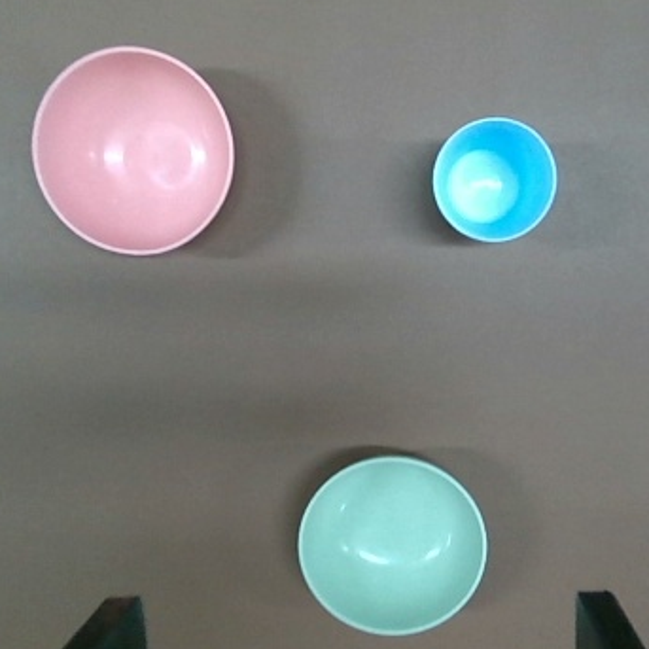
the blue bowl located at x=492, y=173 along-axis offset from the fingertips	0.376 metres
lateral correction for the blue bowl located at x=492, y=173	right
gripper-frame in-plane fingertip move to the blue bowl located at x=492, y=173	right by 0.072 metres / up by 0.133 metres
